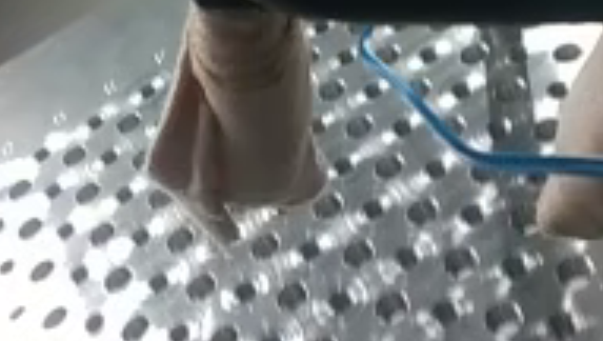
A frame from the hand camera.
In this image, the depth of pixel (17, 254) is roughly 30.1 cm.
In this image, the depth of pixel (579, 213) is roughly 14.9 cm.
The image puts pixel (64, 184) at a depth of 31.3 cm.
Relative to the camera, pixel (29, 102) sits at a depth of 34.9 cm.
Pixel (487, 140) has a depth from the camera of 25.4 cm.
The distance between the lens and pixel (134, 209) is 29.3 cm.
